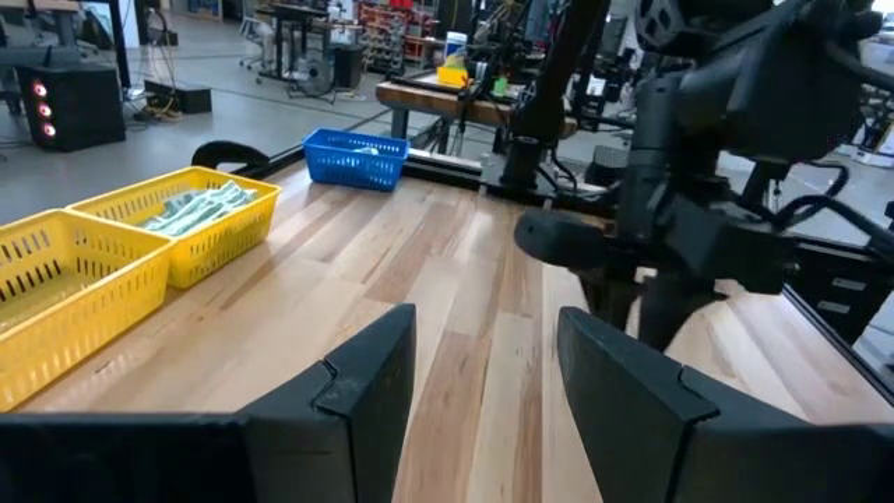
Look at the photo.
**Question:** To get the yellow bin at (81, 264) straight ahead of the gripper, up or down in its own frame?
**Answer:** down

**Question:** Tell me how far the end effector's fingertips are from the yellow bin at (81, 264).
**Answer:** 16.3 in

